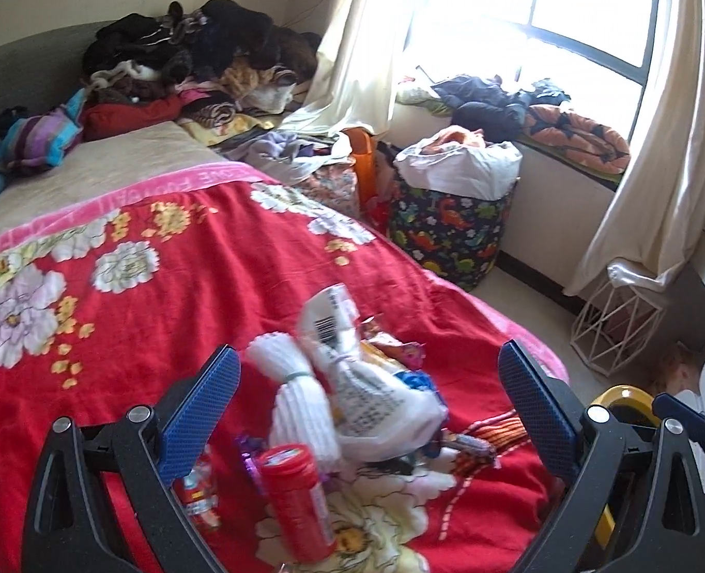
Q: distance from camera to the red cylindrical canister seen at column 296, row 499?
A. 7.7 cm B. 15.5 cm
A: B
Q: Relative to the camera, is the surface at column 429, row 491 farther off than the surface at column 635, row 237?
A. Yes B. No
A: B
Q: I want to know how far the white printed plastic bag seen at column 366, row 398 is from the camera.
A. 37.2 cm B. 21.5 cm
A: B
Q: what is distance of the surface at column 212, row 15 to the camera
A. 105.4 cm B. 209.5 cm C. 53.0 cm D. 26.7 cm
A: A
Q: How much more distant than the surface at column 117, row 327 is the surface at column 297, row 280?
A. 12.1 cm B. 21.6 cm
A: A
